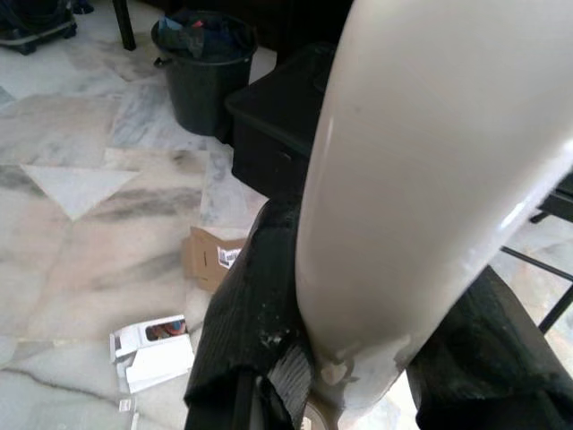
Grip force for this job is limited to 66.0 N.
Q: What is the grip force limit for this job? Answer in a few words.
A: 66.0 N
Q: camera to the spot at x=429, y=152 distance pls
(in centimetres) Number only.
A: 6.2
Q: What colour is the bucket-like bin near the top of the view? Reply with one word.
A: Black
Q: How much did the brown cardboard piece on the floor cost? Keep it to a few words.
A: Can't tell from the photo.
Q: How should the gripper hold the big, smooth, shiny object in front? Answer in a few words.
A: Firmly but gently, so it doesn't slip.
